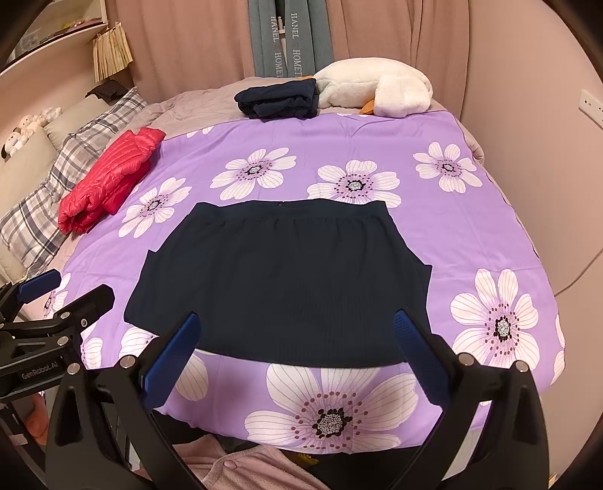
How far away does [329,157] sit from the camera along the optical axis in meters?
0.670

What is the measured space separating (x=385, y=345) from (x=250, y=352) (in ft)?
0.650

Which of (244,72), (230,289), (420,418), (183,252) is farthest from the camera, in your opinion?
(244,72)

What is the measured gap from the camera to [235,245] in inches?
17.93

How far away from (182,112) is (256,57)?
0.561m

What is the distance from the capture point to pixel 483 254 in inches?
15.24

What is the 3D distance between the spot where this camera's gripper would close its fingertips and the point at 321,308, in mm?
227

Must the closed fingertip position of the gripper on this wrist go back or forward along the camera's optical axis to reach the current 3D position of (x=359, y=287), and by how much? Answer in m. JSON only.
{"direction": "forward", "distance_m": 0.229}

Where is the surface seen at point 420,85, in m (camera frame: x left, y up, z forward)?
(-0.462, 0.609, 0.643)

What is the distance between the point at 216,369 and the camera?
1.030 feet

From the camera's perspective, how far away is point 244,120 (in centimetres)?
77.5

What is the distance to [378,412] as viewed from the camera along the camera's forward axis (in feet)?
0.830

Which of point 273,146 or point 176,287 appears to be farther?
point 273,146

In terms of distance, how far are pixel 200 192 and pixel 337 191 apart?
39.4 cm

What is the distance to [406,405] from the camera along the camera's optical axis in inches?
9.80

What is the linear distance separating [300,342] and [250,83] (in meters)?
1.381

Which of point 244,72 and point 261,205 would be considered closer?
point 261,205

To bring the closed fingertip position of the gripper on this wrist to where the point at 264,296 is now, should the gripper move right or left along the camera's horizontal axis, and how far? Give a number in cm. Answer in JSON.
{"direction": "left", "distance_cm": 5.8}

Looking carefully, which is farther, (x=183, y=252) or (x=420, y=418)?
(x=183, y=252)

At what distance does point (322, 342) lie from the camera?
0.314m

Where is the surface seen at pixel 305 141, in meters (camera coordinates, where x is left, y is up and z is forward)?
(-0.022, 0.353, 0.736)

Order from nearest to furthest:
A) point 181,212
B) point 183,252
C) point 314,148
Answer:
point 183,252 → point 181,212 → point 314,148

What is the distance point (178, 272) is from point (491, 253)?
0.674m

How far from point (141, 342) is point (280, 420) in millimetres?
296

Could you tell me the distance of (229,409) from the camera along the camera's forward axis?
27.4cm

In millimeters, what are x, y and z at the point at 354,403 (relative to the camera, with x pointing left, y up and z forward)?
(-78, -224, 267)

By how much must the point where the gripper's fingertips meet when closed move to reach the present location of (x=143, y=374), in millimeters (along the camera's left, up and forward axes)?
(59, -12, -67)
